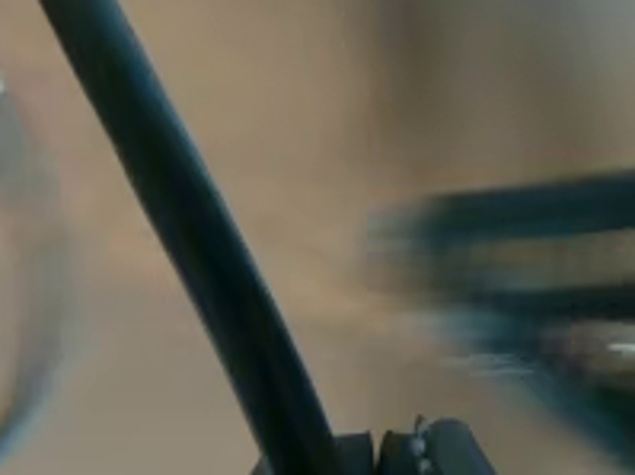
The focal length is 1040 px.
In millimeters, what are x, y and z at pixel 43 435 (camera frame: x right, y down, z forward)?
(-87, 62, 347)

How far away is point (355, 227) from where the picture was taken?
1.429ft

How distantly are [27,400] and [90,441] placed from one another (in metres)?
0.03

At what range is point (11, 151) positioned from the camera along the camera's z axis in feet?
1.06

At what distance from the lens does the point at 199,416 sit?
0.39 metres

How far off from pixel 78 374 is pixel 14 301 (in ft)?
0.12

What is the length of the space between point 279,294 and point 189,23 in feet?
0.37

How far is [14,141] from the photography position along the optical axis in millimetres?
324

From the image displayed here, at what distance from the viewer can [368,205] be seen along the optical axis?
1.444 feet

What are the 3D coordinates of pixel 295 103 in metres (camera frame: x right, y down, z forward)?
(-0.008, -0.053, 0.403)

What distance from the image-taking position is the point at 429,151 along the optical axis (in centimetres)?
46.3

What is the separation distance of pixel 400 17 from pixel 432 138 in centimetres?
5.8

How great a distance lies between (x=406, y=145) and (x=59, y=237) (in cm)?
17.0

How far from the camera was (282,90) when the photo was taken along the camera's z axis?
39.8cm

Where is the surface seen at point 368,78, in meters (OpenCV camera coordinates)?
(0.022, -0.067, 0.430)

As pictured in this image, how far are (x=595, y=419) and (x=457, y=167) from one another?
0.29 m

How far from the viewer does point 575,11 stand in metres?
0.53

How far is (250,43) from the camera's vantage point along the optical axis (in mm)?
384
